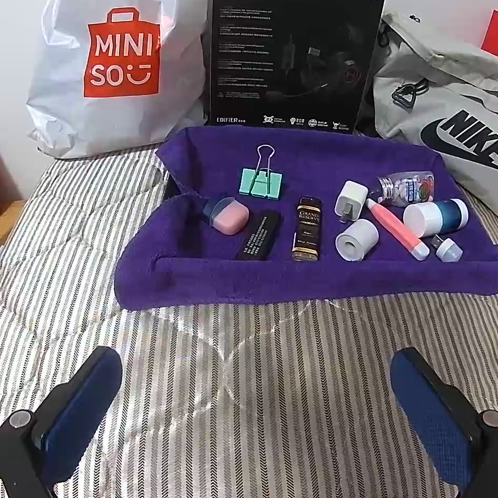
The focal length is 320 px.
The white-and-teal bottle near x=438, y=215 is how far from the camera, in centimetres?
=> 29.2 centimetres
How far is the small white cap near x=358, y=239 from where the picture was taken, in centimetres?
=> 26.9 centimetres
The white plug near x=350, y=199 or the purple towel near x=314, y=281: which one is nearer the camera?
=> the purple towel
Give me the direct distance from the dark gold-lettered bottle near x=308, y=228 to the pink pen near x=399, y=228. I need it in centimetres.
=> 9.7 centimetres
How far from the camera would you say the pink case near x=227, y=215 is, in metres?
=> 0.291 metres
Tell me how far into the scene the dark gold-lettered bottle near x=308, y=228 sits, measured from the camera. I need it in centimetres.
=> 29.6 centimetres
